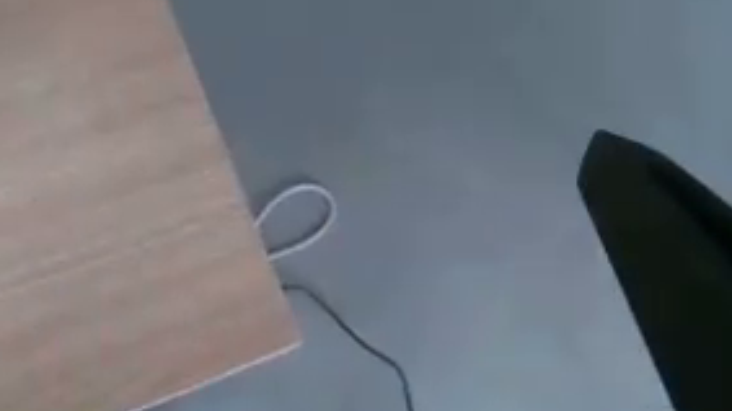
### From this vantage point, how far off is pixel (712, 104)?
158.4 centimetres

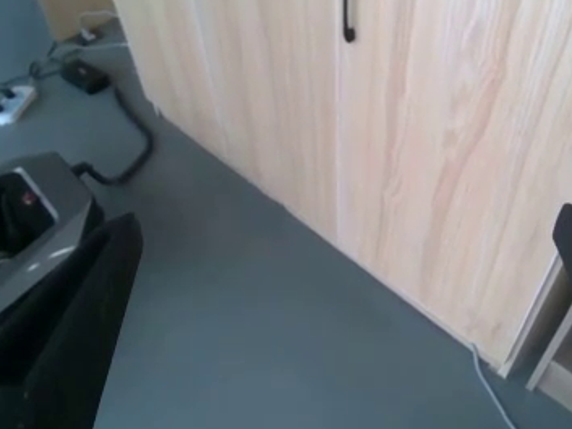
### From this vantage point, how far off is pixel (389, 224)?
102.5 centimetres

